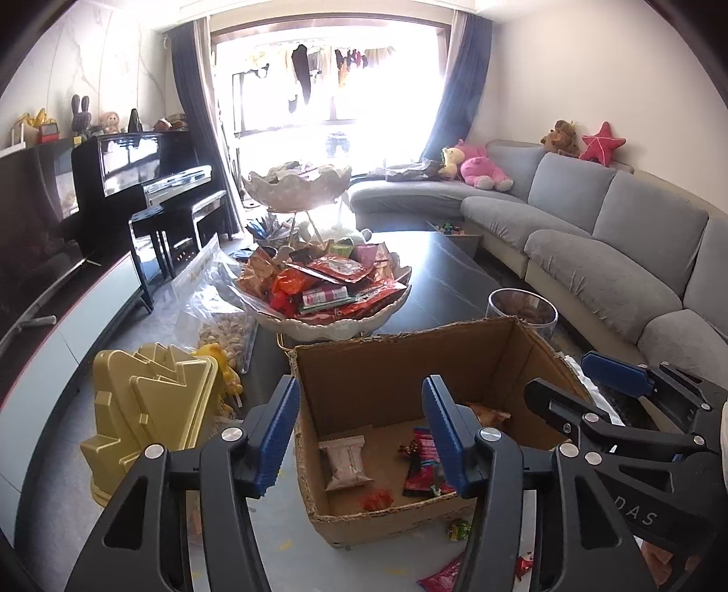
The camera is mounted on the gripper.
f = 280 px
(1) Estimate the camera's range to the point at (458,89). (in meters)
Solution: I'd say 1.893 m.
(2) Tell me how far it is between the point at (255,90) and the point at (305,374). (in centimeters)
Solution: Around 423.3 cm, point to point.
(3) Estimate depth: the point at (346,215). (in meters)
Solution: About 0.671 m.
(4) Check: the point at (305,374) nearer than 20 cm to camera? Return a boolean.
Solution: False
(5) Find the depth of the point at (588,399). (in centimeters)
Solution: Looks like 16.7 cm.
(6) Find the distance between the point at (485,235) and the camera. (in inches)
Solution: It's roughly 58.5 in from the lens.
